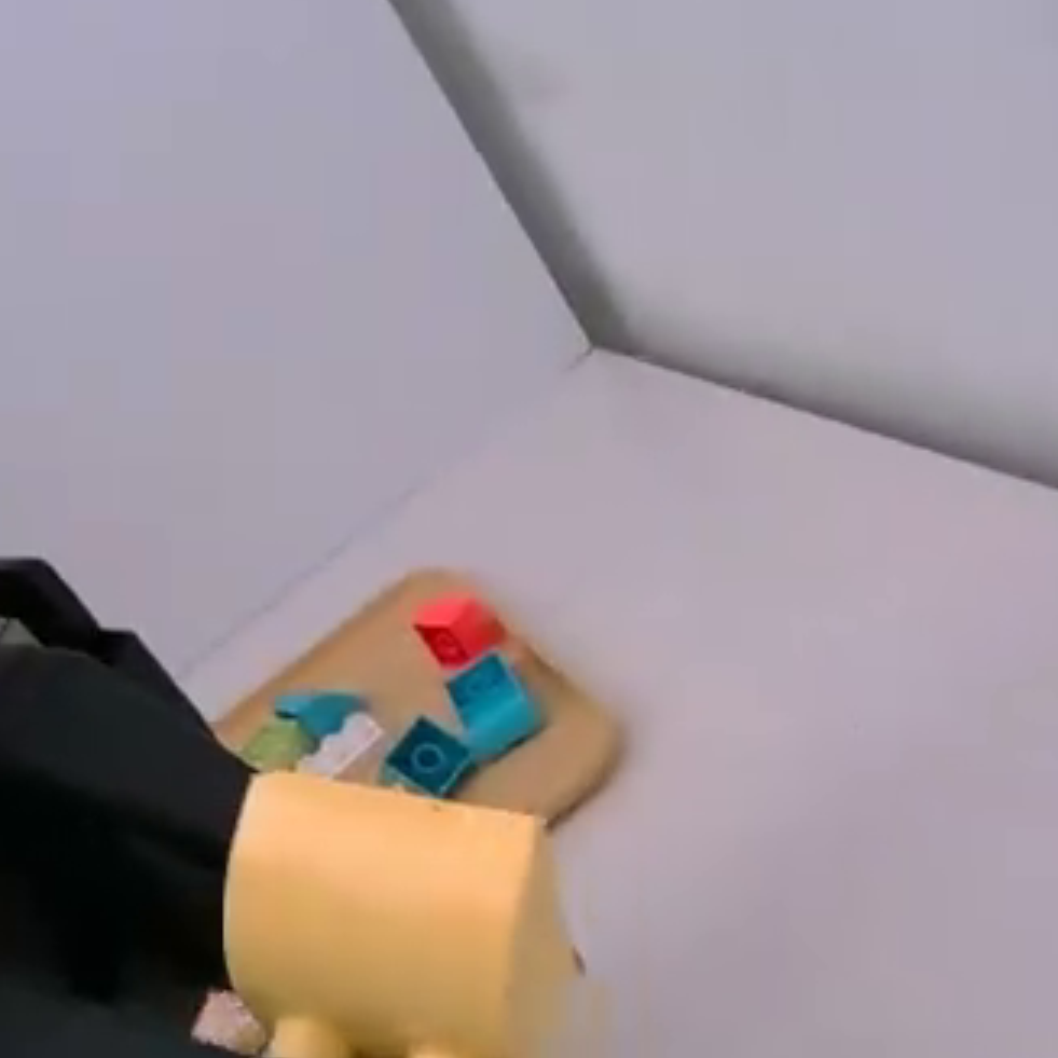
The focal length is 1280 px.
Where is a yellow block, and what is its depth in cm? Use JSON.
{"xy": [399, 952], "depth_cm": 13.6}
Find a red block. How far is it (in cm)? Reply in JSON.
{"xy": [457, 622], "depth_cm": 63.0}
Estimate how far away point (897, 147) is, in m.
0.495
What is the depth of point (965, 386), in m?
0.566
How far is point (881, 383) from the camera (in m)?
0.628
